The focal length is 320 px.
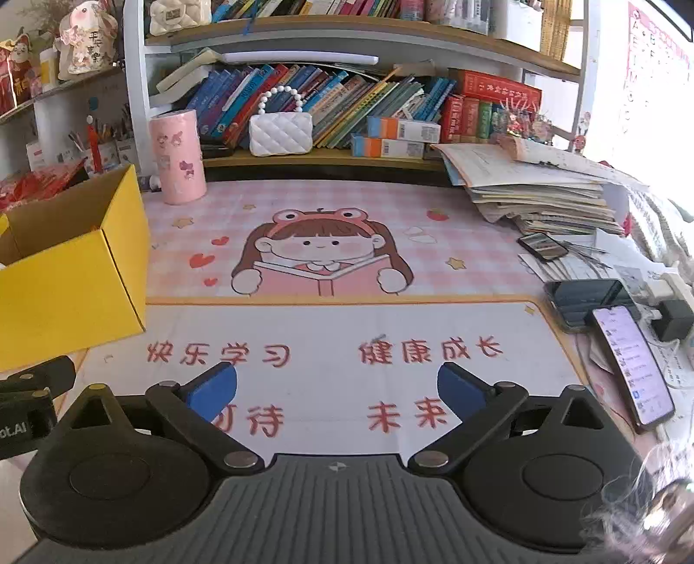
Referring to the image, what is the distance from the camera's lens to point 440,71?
0.652 metres

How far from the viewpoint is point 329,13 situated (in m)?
0.463

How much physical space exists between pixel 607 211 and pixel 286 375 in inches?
22.44

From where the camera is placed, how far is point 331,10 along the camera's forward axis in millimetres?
460

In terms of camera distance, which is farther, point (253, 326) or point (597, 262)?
point (597, 262)

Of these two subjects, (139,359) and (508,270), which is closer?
(139,359)

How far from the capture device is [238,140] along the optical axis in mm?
621

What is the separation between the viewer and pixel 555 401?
0.234 ft

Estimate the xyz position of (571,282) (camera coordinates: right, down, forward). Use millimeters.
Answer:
(295, -7, 328)

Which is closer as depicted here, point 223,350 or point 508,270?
point 223,350

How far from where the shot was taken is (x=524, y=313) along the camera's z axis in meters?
0.320

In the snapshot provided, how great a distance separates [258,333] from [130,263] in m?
0.153

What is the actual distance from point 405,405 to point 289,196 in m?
0.412

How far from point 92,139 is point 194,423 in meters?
0.774

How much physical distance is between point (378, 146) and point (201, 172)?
0.343 metres

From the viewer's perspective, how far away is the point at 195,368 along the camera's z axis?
0.255m

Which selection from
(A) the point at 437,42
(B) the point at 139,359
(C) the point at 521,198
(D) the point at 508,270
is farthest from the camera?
(A) the point at 437,42

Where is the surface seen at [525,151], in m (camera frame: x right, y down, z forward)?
(0.302, -0.217, 0.417)

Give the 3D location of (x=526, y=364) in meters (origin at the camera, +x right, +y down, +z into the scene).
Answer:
(0.182, 0.073, 0.264)

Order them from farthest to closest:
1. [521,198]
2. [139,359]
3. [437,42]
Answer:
[437,42] > [521,198] > [139,359]

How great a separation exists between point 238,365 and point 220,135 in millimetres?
562

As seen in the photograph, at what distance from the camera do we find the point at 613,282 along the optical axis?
32.3 centimetres

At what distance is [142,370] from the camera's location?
246 mm
